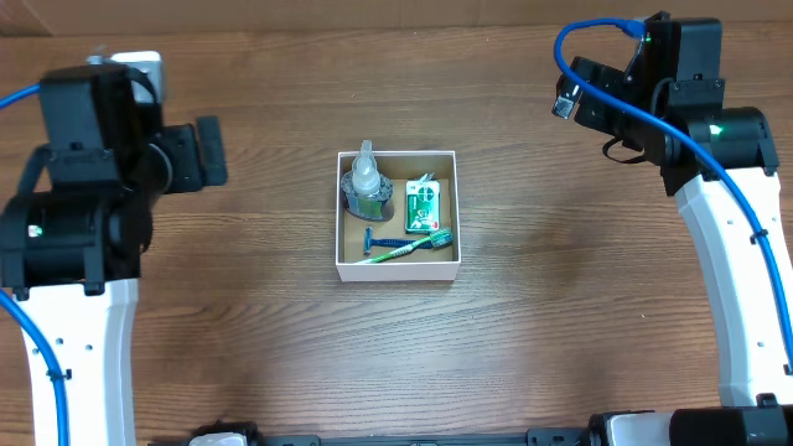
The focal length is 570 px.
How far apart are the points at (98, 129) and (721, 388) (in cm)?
50.1
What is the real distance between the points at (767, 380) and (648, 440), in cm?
21.8
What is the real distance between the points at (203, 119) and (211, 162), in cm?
4.3
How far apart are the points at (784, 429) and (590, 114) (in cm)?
35.9
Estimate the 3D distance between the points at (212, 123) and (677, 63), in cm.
43.2
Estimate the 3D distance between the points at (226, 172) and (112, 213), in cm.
19.7
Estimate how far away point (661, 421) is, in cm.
55.5
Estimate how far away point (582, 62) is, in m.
0.62
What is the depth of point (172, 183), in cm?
54.4
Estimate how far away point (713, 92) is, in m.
0.50
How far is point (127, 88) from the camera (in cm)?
42.3
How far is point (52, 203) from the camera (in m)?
0.37
